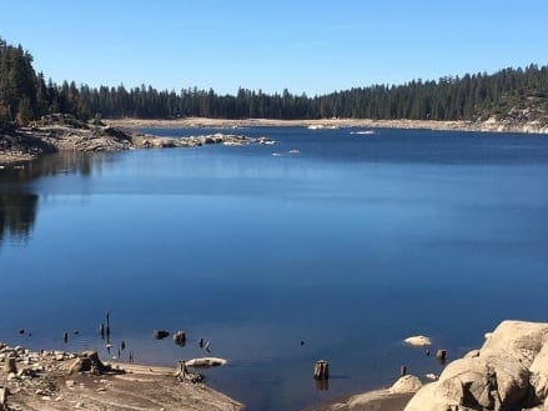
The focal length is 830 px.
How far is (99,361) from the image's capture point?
106ft

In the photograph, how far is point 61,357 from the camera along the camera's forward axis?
34.2m

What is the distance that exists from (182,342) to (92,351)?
18.4 ft

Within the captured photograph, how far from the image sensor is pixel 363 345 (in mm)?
38020

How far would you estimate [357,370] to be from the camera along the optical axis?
34.4m

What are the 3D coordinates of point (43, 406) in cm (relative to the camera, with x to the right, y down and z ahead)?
(-767, 674, 2767)

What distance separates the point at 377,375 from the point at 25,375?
13.8 metres

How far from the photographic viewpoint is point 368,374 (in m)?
33.9

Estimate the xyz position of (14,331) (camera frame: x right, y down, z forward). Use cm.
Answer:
(-1259, 621, 4082)

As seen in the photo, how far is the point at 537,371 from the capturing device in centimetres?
2369

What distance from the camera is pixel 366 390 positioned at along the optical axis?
104ft

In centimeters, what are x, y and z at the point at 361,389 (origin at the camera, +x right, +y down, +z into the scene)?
(347, 729, 3209)

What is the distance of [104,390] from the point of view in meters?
29.7

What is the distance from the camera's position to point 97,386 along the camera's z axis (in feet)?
98.7
